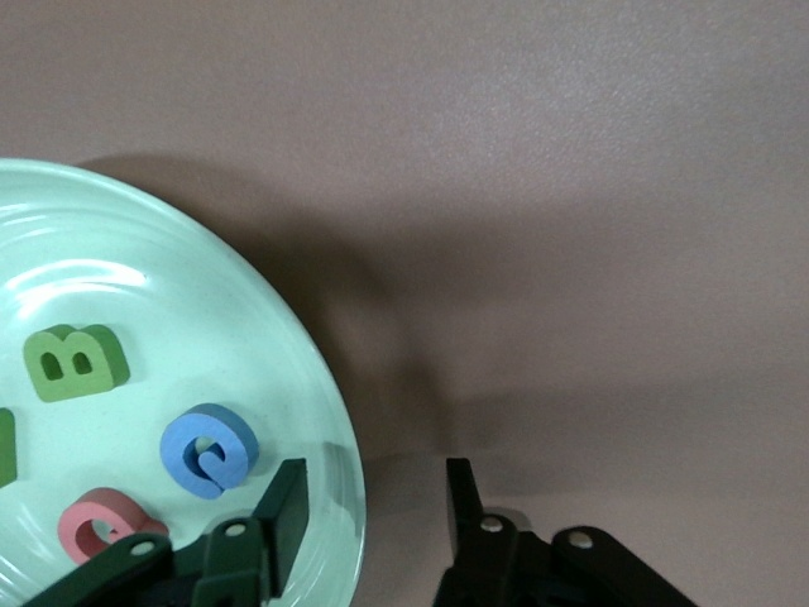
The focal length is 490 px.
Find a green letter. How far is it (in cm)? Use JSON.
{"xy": [71, 363], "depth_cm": 16.2}
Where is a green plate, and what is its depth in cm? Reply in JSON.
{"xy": [94, 252], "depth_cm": 15.8}
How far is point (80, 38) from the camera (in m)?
0.146
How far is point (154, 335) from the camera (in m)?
0.163
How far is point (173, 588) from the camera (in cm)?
10.3
